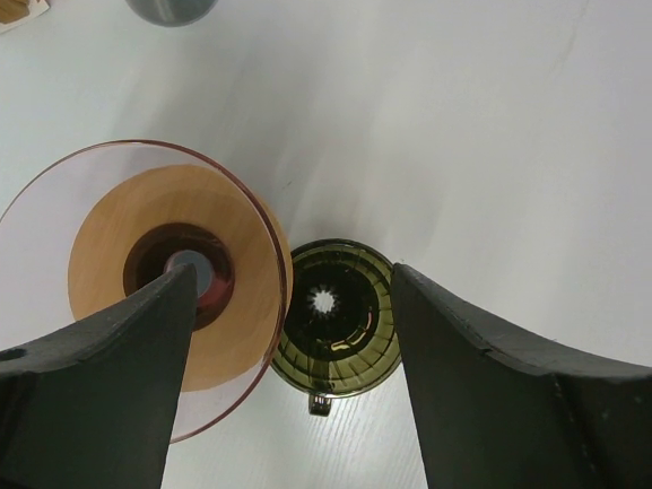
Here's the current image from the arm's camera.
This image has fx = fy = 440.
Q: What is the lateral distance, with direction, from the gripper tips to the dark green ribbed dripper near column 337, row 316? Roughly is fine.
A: 3 centimetres to the right, approximately.
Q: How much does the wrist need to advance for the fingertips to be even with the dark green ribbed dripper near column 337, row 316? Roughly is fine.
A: The dark green ribbed dripper near column 337, row 316 is 8 centimetres ahead.
